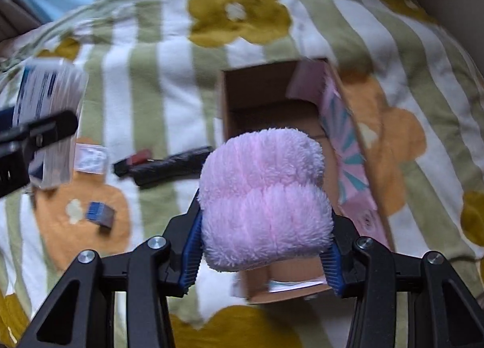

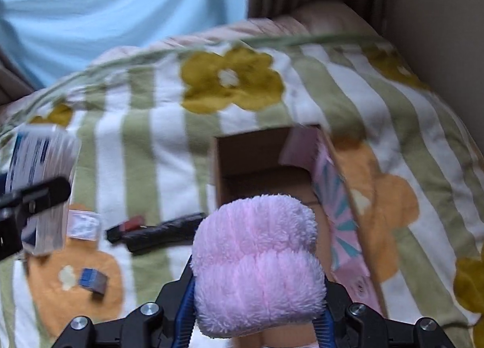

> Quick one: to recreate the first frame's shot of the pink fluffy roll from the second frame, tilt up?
no
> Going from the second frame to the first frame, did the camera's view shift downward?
yes
